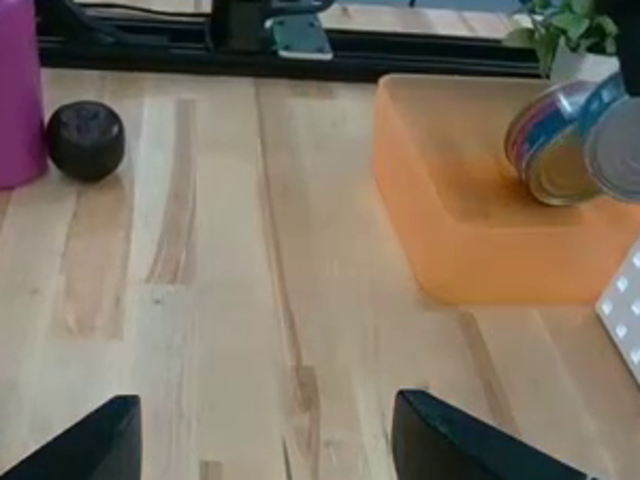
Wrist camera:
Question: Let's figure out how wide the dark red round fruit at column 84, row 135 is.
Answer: That'd be about 53 millimetres.

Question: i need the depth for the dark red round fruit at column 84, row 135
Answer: It's 479 millimetres away.

